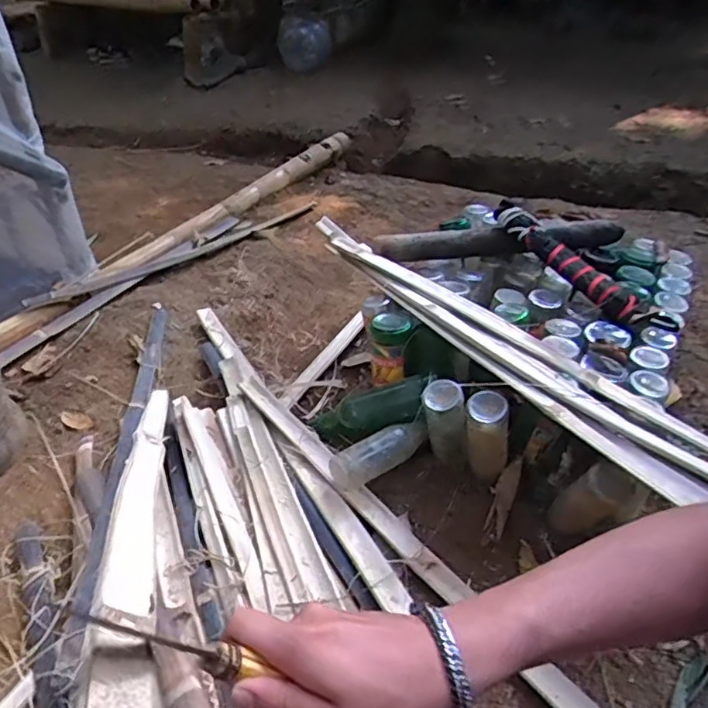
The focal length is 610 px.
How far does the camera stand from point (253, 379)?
1155 millimetres

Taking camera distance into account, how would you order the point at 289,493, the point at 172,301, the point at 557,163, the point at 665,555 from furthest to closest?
the point at 557,163
the point at 172,301
the point at 289,493
the point at 665,555

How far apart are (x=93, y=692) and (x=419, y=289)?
0.870 m

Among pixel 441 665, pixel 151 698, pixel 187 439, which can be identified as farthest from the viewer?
pixel 187 439

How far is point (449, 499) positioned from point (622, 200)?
177.8 cm

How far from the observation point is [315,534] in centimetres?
89.6

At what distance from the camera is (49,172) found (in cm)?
155.5

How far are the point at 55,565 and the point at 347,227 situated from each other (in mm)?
1307

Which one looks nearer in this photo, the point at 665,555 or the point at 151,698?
the point at 151,698

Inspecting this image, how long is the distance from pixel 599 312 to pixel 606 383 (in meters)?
0.180

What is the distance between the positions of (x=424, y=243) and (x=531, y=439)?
0.433 metres

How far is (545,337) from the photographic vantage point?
99.1 cm

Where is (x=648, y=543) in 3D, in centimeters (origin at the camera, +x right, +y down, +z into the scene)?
(18.9, 12.2, 39.3)

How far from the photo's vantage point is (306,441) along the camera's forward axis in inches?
40.42

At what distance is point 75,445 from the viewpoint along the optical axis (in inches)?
43.39

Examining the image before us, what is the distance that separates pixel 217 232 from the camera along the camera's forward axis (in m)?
1.821

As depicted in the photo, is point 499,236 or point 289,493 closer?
point 289,493

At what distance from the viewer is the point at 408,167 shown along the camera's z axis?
8.752ft

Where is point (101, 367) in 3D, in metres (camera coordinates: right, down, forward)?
(-0.533, 0.029, 1.291)

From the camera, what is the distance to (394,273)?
1.109m

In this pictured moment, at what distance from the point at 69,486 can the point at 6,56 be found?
0.997 m

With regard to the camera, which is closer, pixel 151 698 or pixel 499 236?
pixel 151 698

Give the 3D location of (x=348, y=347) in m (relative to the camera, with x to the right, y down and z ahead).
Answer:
(-0.013, -0.014, 1.330)
